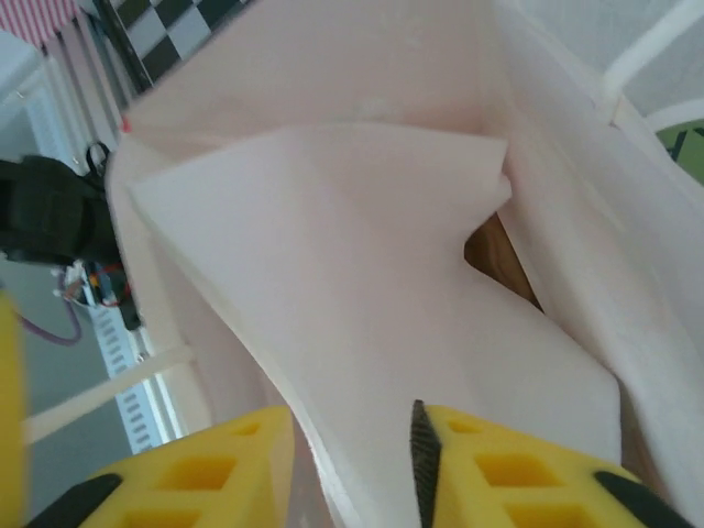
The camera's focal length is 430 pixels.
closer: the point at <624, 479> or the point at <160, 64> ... The point at <624, 479>.
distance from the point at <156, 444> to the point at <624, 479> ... 0.458 metres.
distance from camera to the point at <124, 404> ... 0.449 metres.
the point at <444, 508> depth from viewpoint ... 0.065 metres.
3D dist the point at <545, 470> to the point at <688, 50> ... 0.366 metres.
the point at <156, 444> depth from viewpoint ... 0.429 metres.
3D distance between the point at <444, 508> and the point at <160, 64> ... 0.477 metres.
